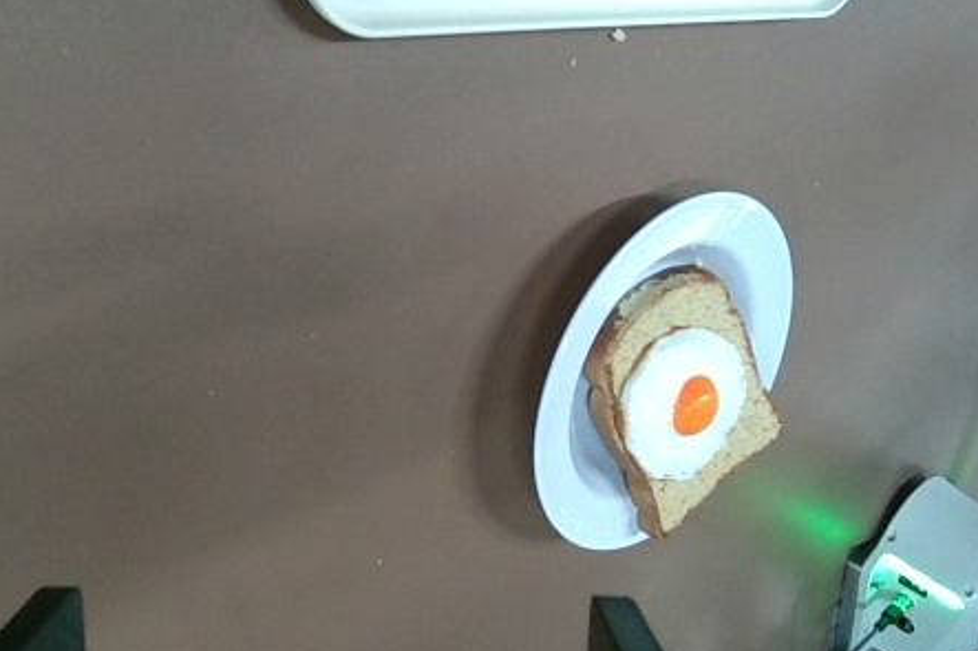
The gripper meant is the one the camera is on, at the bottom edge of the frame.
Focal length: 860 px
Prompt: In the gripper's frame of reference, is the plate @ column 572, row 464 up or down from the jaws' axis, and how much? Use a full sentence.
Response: The up/down move of the end effector in its own frame that lines it up with the plate @ column 572, row 464 is 0.045m down.

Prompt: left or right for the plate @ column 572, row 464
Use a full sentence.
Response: For alignment with the plate @ column 572, row 464, the direction of travel is right.

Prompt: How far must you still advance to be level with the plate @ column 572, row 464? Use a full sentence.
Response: In the pointing direction, the distance still to close between the jaws and the plate @ column 572, row 464 is 0.303m.

